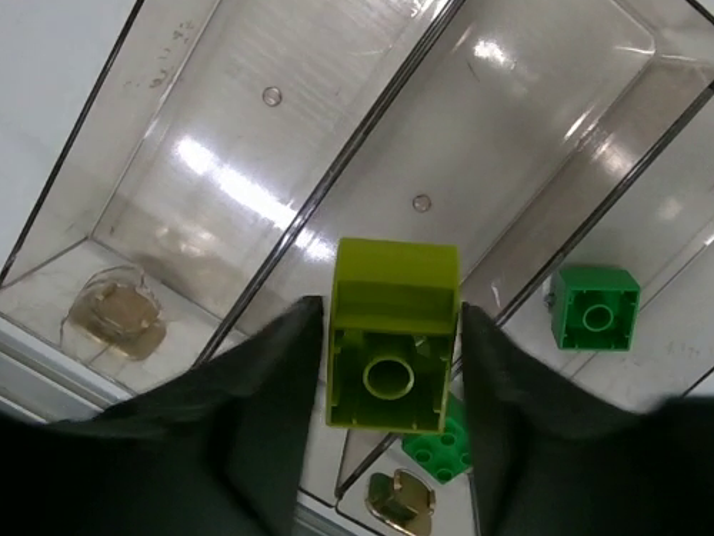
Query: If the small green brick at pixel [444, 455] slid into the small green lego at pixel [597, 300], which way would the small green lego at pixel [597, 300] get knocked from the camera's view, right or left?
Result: right
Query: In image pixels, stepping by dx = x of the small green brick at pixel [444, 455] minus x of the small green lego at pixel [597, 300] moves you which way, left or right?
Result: left
